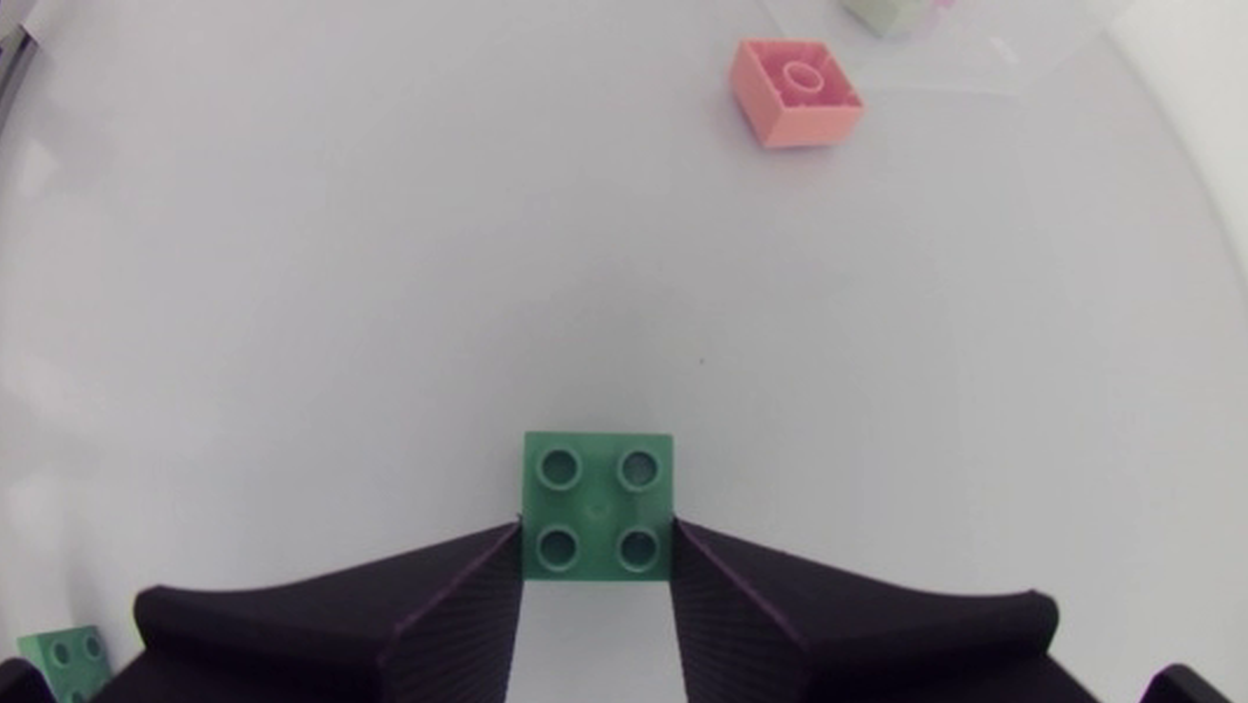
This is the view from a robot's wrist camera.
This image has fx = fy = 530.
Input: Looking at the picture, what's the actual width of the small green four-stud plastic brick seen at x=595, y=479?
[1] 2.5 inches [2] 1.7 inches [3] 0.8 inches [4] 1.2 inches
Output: [4]
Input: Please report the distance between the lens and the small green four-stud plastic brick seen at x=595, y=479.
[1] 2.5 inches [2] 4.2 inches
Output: [2]
